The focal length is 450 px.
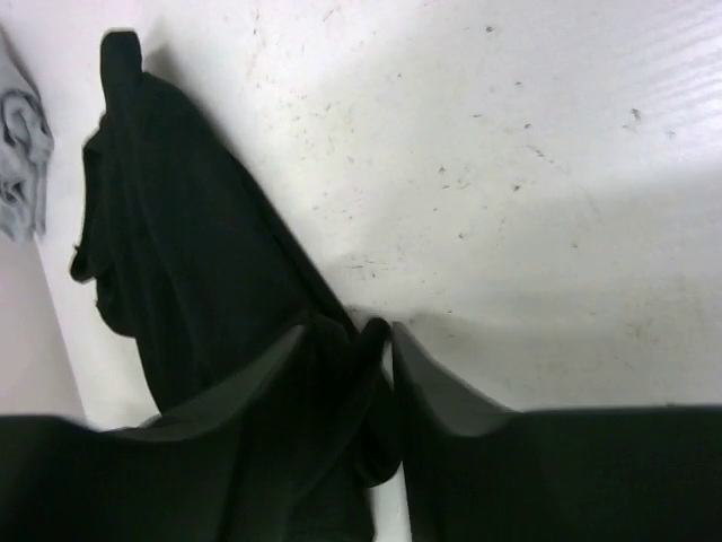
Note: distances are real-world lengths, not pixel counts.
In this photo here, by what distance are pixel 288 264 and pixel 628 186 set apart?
0.138 meters

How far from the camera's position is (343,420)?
0.184 metres

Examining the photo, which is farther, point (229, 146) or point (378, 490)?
point (229, 146)

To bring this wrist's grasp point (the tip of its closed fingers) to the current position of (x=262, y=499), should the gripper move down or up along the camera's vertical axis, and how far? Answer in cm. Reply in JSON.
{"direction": "down", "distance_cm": 2.5}

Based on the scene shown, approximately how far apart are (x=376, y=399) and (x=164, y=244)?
13.6 centimetres

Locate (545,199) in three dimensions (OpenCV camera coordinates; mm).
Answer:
(53, -22, 129)

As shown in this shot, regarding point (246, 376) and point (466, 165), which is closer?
point (246, 376)

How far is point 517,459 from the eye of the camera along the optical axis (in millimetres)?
38

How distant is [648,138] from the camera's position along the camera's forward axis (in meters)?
0.108

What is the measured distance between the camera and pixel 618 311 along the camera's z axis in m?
0.121

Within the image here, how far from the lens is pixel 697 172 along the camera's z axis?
10.3 centimetres

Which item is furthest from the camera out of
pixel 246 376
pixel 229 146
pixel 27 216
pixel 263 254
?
pixel 27 216

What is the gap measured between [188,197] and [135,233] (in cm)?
6.5

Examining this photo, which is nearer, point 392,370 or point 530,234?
point 530,234

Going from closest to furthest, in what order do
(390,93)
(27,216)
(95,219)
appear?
(390,93)
(95,219)
(27,216)

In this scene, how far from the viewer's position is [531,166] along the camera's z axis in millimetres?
129

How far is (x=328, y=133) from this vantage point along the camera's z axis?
7.20 inches

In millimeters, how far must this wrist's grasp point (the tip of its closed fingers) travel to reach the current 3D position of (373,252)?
43

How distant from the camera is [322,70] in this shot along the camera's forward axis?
178 mm

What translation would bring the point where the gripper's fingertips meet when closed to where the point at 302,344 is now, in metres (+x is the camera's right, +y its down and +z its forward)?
(-0.014, 0.003, -0.008)

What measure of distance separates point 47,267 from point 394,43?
643mm

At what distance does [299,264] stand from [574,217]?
0.396 feet

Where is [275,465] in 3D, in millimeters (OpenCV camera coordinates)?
(-20, 43, 100)

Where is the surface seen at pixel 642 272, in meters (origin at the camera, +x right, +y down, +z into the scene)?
(0.073, -0.001, 0.115)

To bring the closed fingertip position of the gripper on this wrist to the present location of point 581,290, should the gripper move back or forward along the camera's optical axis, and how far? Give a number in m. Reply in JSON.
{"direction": "back", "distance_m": 0.022}

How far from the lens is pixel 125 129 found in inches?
9.26

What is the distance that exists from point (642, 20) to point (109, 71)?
24.2 cm
